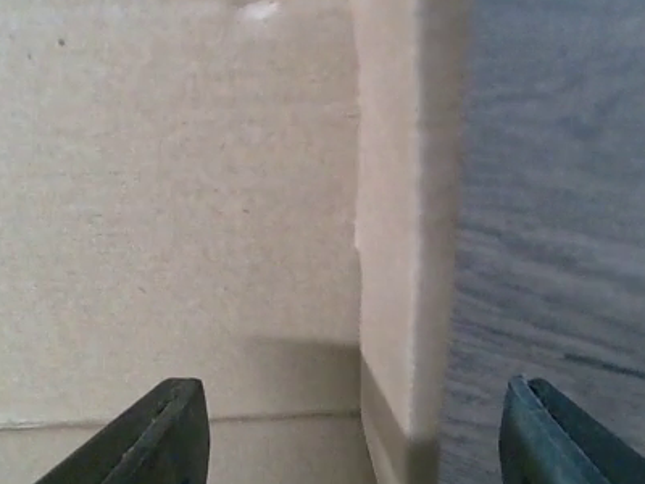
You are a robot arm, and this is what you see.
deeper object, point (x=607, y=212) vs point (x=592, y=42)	Point (x=592, y=42)
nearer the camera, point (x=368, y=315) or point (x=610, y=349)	Point (x=610, y=349)
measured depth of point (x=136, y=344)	0.201 m
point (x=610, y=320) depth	0.170 m
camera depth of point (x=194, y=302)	0.199 m
